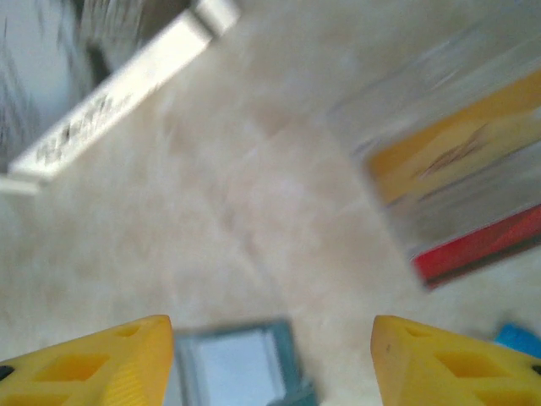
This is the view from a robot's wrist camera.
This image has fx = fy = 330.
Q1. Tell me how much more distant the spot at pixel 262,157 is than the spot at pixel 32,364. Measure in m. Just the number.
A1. 0.194

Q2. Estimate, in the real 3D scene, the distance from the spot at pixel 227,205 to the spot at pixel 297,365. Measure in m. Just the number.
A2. 0.129

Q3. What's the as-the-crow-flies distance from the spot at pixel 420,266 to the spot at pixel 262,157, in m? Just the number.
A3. 0.136

